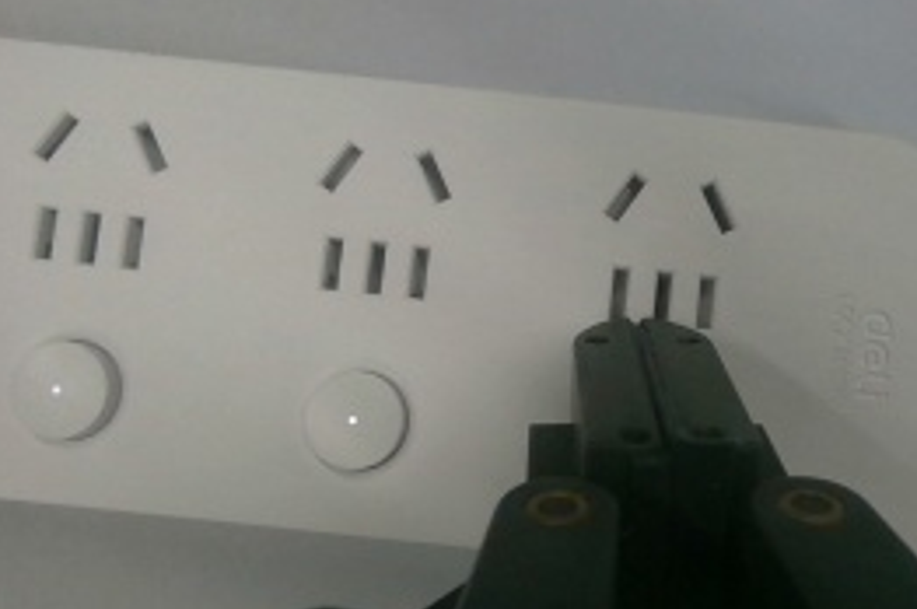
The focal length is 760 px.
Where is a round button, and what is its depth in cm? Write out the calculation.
Location: (358, 411)
Endpoints: (306, 421), (407, 421)
Size in the image = 407 - 306 = 101 px
Actual size ~ 1.5 cm
Distance = focal length * actual size / size in the image = 760 * 1.5 / 101 = 11.3 cm
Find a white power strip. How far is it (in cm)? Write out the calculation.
Location: (288, 260)
Endpoints: (356, 534), (402, 85)
Size in the image = sqrt((402 - 356)**2 + (534 - 85)**2) = 451 px
Actual size ~ 6.6 cm
Distance = focal length * actual size / size in the image = 760 * 6.6 / 451 = 11.1 cm
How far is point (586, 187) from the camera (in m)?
0.11
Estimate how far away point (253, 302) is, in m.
0.11
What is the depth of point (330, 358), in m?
0.11
